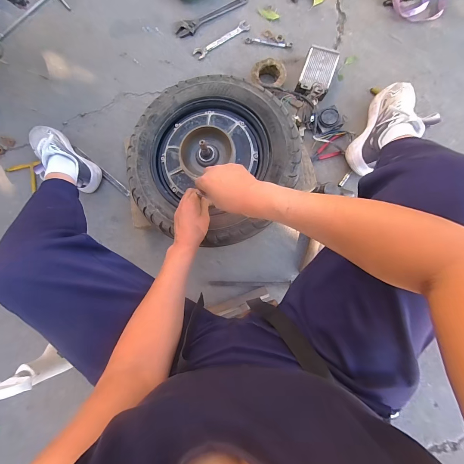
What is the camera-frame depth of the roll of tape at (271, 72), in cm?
73.4
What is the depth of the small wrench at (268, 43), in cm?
75.5
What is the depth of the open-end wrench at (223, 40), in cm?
77.5
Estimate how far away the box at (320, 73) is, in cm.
70.2
